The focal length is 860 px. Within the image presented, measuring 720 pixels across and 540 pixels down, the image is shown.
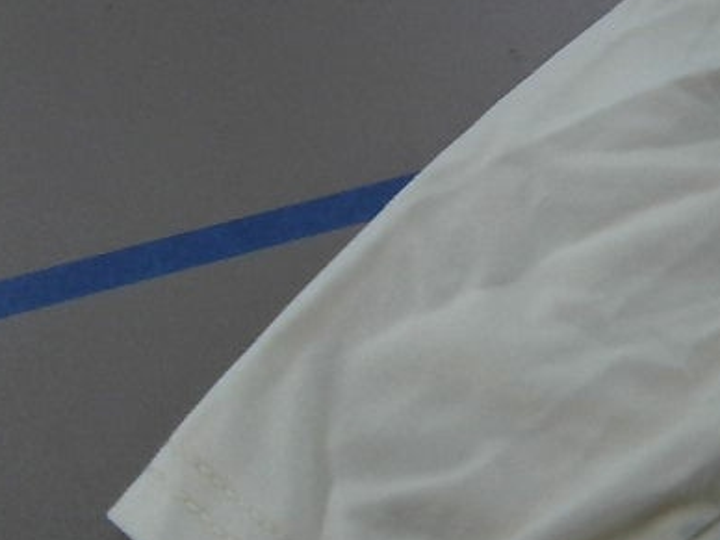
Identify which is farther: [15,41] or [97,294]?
[15,41]

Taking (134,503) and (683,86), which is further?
(683,86)

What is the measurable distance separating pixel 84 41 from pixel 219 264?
82mm

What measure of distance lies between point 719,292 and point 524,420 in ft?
0.178

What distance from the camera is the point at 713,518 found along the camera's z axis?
0.569 ft

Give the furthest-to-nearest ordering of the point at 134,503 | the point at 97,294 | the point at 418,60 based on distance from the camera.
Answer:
the point at 418,60, the point at 97,294, the point at 134,503

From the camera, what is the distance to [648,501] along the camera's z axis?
172 mm

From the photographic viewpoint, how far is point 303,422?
18.5 centimetres

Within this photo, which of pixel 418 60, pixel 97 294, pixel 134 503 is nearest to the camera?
pixel 134 503

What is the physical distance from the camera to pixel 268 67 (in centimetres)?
23.2

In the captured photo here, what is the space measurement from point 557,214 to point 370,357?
56mm

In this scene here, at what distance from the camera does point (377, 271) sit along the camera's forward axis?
0.653ft

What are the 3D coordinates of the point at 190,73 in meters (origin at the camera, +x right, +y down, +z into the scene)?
(-0.046, -0.053, 0.232)

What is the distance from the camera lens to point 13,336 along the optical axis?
201 millimetres

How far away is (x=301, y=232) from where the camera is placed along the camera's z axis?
21.0cm

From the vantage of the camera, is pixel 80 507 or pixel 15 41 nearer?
pixel 80 507

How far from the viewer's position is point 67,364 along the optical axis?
7.78 inches

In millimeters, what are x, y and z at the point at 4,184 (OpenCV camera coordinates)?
(-91, -22, 220)

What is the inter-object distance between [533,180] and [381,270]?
4.3cm

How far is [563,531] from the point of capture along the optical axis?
17.0 cm

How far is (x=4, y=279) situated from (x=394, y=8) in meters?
0.125

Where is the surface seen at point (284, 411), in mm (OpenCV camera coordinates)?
(-16, 30, 186)

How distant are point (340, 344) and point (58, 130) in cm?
9.8
